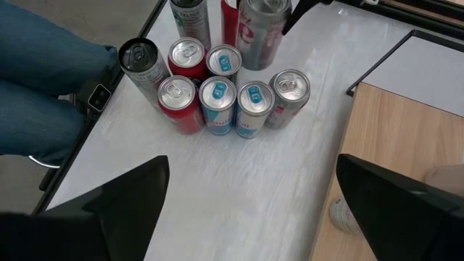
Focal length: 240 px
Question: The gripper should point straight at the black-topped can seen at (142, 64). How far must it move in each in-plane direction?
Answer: The sideways and vertical offset from the gripper's axis to the black-topped can seen at (142, 64) is 12.8 centimeters to the left and 2.8 centimeters up.

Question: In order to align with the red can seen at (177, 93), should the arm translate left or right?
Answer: For alignment with the red can seen at (177, 93), the direction of travel is left.

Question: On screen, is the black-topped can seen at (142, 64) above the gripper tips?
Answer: Yes.

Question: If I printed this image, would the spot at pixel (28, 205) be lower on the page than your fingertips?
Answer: Yes.

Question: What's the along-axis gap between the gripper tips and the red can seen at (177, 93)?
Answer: Counting only the direction the gripper points, the red can seen at (177, 93) is ahead of the jaw tips by 23.8 centimeters.

